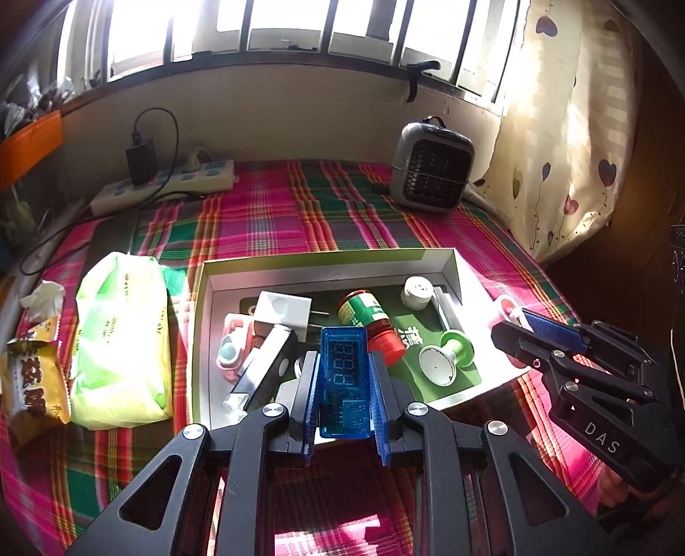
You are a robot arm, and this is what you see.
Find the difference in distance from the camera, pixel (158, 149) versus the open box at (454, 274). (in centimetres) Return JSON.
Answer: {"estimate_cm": 7.8}
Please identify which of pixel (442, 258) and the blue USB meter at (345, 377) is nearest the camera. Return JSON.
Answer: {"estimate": "blue USB meter at (345, 377)"}
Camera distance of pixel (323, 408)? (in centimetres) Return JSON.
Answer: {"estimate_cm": 10.5}
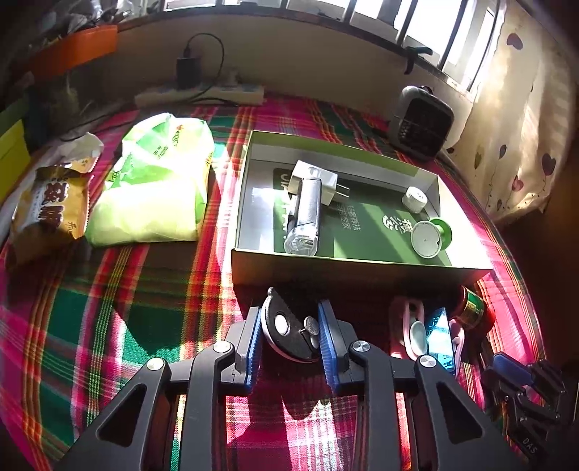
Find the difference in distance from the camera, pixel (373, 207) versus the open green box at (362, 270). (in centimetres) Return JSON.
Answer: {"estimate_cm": 8.5}
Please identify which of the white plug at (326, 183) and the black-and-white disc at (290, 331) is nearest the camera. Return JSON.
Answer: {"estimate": "black-and-white disc"}
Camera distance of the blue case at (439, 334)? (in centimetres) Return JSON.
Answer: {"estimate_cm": 11.5}
